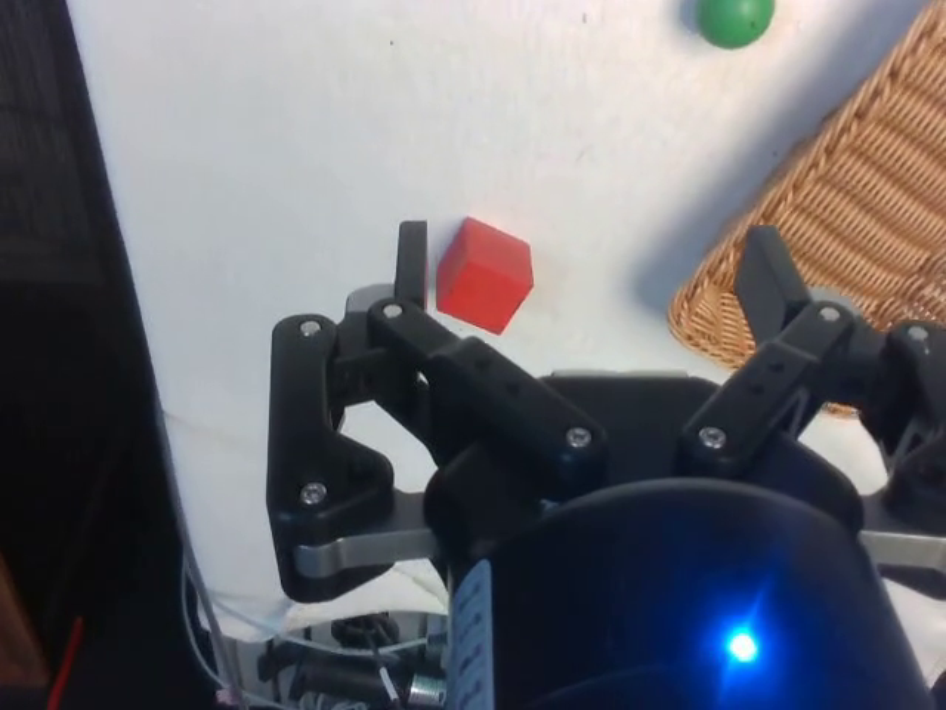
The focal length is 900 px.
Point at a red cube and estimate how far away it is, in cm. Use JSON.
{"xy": [484, 272], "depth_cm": 58.2}
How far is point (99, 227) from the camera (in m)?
1.496
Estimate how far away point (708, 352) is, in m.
0.607
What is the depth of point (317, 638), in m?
0.936
